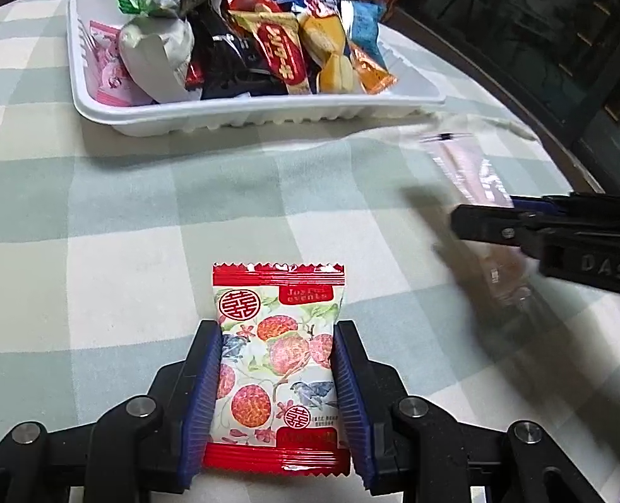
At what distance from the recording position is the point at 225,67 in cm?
20.0

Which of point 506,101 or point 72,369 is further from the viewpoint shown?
point 506,101

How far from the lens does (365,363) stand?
96 mm

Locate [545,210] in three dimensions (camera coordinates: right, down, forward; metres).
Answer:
(0.132, -0.021, 0.187)

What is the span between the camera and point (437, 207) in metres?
0.242

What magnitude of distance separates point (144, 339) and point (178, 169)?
0.094 m

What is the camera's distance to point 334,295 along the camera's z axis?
12.8cm

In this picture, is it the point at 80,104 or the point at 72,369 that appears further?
the point at 80,104

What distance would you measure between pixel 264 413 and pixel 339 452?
0.024 meters

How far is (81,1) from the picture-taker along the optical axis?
22.3 cm

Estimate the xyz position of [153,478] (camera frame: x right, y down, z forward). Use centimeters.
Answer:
(-2.8, 4.3, 6.0)

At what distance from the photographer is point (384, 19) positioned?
1.855 meters

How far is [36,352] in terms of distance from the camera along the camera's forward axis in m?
0.116

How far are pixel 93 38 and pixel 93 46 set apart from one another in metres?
0.012

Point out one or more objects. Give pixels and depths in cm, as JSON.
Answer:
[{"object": "red fruit candy pack", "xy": [277, 367], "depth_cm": 11.0}]

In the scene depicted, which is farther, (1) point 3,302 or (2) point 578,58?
(2) point 578,58

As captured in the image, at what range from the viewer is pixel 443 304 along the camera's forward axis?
0.196 m

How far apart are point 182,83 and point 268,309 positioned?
13.2cm
